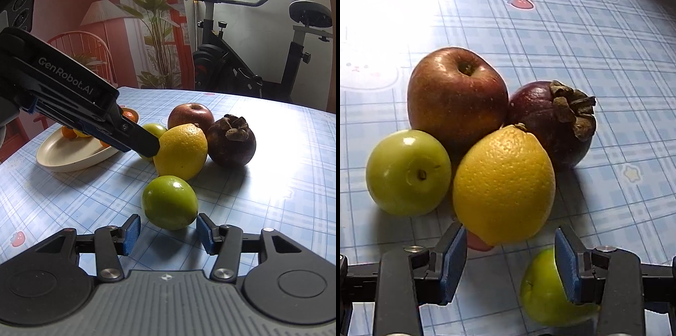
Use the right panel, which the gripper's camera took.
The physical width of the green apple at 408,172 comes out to 45 mm.
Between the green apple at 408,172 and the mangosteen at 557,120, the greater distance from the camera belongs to the mangosteen.
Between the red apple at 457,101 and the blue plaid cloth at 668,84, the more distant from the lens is the blue plaid cloth.
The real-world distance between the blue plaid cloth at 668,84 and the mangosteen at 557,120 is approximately 208 mm.
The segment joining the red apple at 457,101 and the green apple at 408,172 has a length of 48 mm.
